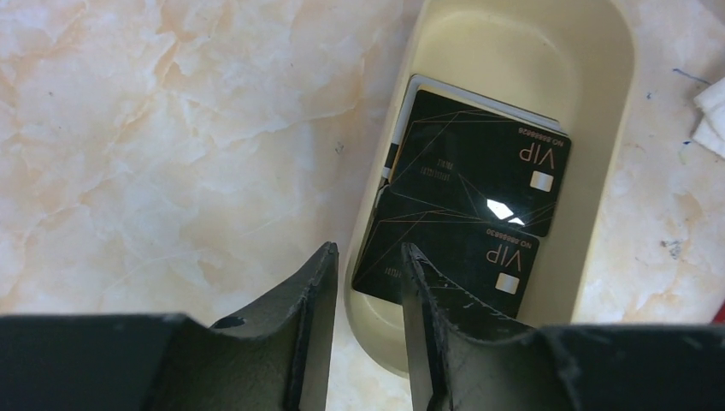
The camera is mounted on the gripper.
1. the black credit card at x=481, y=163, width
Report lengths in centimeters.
5.3 cm
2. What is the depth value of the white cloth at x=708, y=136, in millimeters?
210 mm
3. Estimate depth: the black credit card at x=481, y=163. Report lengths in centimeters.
18.6 cm
